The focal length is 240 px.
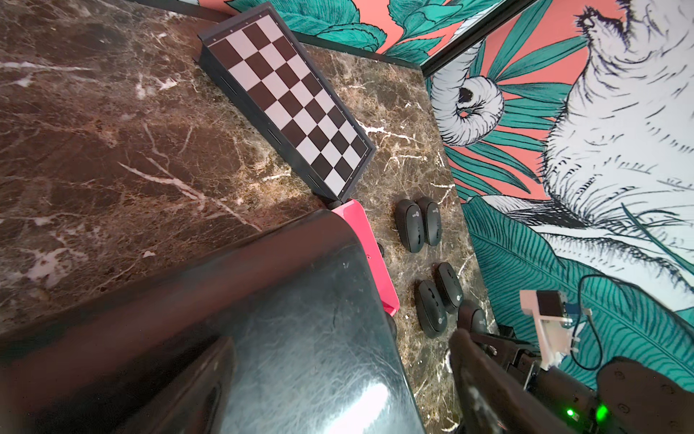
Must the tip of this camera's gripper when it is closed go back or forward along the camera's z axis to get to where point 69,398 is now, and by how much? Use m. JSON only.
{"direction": "back", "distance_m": 0.020}

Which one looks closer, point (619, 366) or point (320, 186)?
point (619, 366)

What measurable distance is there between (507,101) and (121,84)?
0.716 meters

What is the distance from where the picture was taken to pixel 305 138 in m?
0.326

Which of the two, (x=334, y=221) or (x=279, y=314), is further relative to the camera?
(x=334, y=221)

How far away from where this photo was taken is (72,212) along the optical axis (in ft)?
0.683

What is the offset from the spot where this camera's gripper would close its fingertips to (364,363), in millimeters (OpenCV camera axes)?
(13, 30, 41)

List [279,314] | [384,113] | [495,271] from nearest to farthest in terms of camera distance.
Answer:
[279,314]
[384,113]
[495,271]

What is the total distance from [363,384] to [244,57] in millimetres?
333

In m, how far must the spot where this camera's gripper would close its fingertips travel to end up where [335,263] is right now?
0.049

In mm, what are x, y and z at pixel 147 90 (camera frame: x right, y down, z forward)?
(-206, -119, 258)

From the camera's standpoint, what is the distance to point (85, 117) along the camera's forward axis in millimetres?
224

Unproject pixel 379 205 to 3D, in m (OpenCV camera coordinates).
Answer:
(0.070, -0.008, 0.444)

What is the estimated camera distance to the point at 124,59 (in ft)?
0.821

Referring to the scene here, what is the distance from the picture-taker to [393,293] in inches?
14.46

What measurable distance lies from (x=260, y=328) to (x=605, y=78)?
2.283 ft

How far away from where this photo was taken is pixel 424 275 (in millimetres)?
480

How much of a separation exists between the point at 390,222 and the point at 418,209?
0.057 meters

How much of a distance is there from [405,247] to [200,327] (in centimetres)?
39.7

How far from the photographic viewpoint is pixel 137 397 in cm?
8.3

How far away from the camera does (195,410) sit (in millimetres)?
73

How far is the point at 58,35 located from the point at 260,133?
193mm

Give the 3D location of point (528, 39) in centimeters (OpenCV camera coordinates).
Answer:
(40.9, -34.8, 52.6)

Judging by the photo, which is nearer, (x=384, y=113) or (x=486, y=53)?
(x=384, y=113)

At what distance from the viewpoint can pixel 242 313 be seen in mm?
106

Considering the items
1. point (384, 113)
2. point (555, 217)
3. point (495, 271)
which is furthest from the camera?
point (495, 271)

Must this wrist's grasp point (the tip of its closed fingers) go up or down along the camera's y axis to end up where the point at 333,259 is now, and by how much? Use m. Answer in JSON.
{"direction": "up", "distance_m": 0.024}
